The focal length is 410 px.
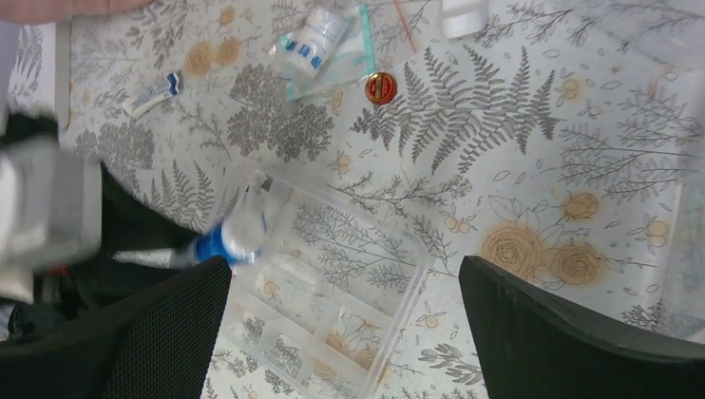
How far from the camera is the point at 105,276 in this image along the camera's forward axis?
0.204 meters

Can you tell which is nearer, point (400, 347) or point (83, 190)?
point (83, 190)

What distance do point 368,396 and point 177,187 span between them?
0.288 metres

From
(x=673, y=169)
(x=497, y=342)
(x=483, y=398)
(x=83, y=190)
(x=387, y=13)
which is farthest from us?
(x=387, y=13)

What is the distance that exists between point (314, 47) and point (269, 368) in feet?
0.936

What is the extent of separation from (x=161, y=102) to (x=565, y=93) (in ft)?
1.320

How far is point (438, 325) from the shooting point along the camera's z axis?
31.0cm

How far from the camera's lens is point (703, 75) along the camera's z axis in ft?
0.840

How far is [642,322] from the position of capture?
10.10 inches

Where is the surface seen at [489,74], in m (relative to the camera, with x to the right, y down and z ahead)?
(0.103, -0.093, 0.311)

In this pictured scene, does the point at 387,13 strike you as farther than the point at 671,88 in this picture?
Yes

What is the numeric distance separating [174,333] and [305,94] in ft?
0.992

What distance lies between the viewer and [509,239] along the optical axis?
0.294 metres

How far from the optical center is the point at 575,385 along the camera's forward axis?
0.247ft

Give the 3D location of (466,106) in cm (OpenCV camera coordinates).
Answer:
(8.6, -7.0, 31.6)

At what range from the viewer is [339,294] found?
34.7cm

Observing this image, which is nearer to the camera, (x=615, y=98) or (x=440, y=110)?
(x=615, y=98)

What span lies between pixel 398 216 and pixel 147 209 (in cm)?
18.2

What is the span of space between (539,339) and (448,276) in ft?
0.734

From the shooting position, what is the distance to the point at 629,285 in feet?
0.857

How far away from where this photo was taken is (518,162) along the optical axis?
29.6 centimetres

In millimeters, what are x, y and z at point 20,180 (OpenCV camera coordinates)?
(-120, -7, 145)

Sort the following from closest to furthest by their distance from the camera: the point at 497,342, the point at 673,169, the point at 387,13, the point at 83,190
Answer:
the point at 497,342 → the point at 83,190 → the point at 673,169 → the point at 387,13
